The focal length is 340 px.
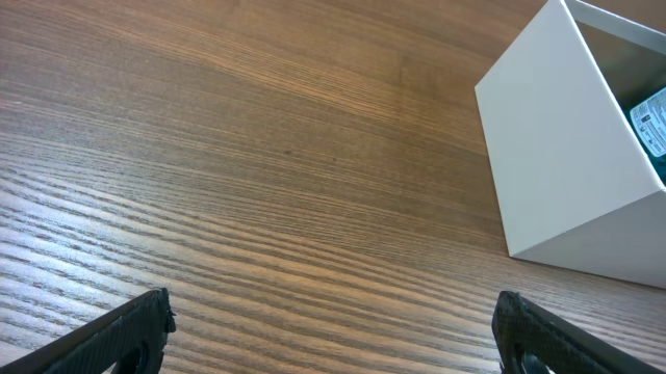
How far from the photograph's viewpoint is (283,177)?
0.225 m

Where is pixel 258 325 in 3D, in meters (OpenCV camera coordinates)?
(-0.039, 0.072, 0.175)

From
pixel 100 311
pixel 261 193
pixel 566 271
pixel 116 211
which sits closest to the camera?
pixel 100 311

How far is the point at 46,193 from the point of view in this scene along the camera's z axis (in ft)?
0.579

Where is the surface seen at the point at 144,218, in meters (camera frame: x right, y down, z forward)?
(-0.105, 0.017, 0.185)

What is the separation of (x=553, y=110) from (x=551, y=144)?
1.01 inches

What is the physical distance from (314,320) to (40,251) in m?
0.141

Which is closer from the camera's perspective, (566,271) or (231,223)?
(231,223)

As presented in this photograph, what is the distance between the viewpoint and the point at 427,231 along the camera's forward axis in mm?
237

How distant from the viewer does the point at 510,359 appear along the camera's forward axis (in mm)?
86

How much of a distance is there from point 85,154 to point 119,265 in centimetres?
7.2

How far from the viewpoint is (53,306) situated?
154mm

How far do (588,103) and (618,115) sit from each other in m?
0.024

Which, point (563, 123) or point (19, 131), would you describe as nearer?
point (19, 131)

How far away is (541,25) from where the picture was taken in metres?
0.267

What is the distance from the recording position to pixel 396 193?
0.246 m

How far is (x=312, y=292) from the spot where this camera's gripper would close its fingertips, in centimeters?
10.1

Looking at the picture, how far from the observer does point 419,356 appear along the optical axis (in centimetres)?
19.2

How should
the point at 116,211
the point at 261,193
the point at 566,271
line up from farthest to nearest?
the point at 566,271, the point at 261,193, the point at 116,211

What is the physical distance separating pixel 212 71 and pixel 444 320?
23.7 centimetres

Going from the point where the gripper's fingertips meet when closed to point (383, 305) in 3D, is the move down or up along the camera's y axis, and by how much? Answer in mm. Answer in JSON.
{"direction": "down", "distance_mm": 36}

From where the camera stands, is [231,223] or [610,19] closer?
[231,223]

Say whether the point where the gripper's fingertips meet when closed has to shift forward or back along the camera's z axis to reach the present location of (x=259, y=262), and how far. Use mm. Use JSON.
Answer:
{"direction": "forward", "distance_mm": 97}

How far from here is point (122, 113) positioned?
0.698 ft

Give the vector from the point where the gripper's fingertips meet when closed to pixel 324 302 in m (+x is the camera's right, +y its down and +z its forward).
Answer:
(-0.005, 0.031, 0.096)

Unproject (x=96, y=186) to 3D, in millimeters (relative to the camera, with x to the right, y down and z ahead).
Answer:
(-132, -1, 186)

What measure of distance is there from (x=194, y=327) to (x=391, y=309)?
10.9cm
